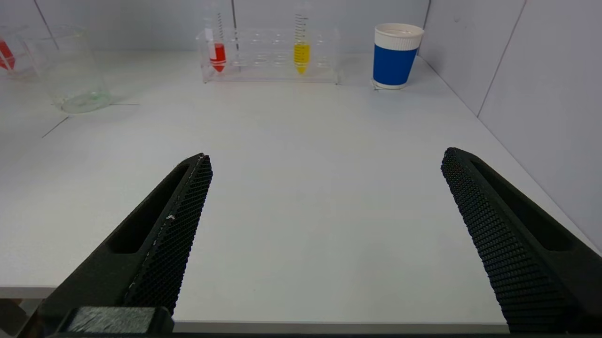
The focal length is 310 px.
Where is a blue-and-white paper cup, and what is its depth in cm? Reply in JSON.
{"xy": [398, 36], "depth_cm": 46.0}
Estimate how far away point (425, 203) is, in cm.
31.0
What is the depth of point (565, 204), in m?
0.303
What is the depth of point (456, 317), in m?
0.217
